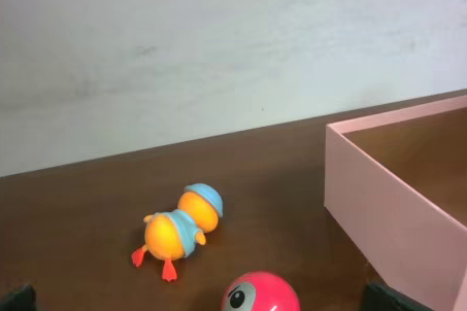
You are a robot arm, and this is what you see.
**Question:** To reach where the toy duck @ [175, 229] sits, must the ball move closer to the camera or farther from the camera?
**Answer:** farther

**Question:** When the ball is moved to the toy duck, does it go right or left in the photo?
**Answer:** left

**Question:** In this photo, which way must the toy duck travel vertically to reach the ball: up or down?
**Answer:** down

